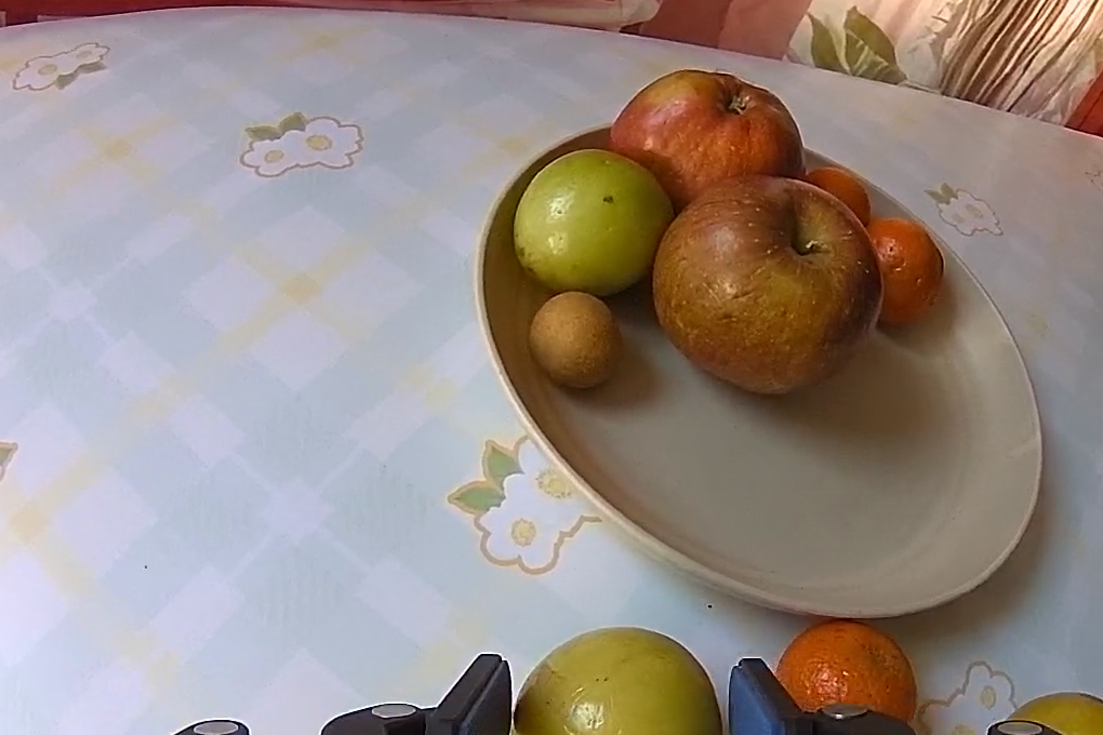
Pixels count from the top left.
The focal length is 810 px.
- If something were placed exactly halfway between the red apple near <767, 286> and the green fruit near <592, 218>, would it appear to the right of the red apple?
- No
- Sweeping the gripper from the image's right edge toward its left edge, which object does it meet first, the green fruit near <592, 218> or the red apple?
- The red apple
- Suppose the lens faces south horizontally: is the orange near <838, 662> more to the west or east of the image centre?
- West
